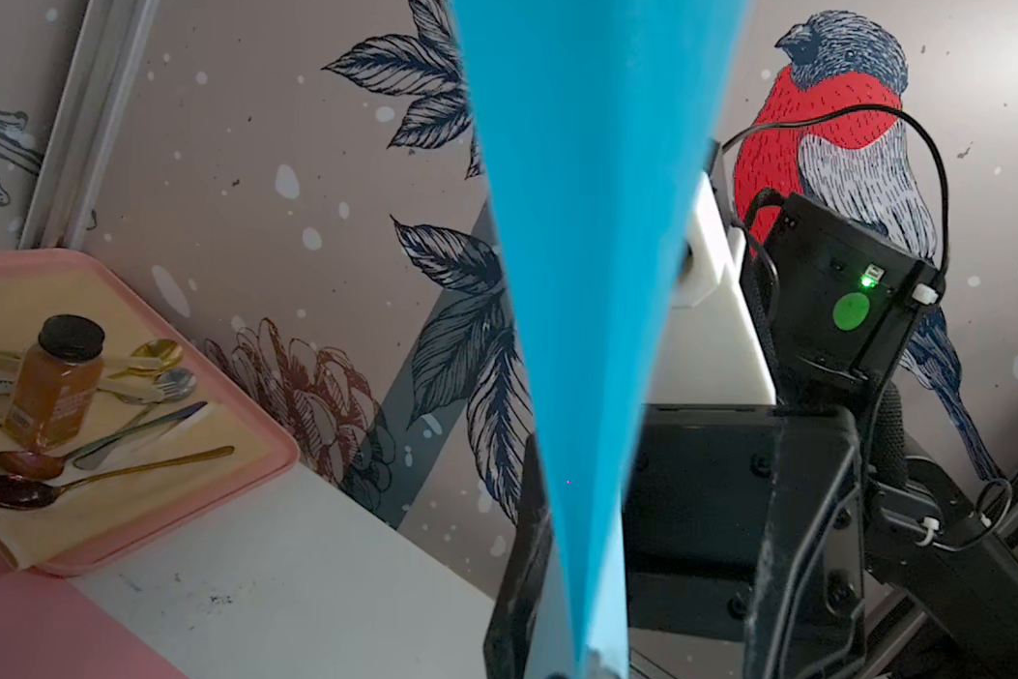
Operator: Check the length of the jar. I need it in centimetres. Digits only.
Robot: 11.2
